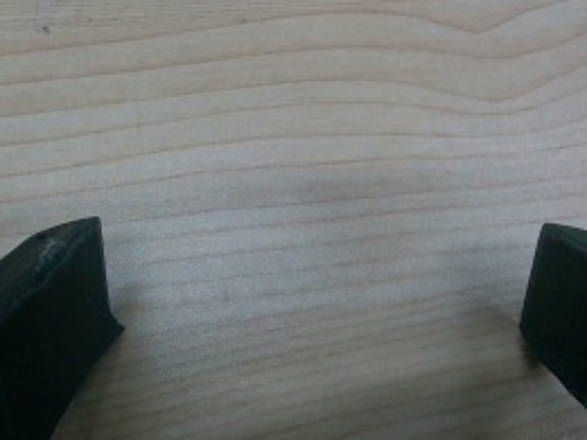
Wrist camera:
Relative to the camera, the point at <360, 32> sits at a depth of 5.5 inches.
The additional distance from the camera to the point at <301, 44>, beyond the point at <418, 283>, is 1.2 inches.
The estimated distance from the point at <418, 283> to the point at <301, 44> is 2.9 inches.
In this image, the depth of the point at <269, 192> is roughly 4.5 inches.
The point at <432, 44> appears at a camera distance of 5.4 inches.
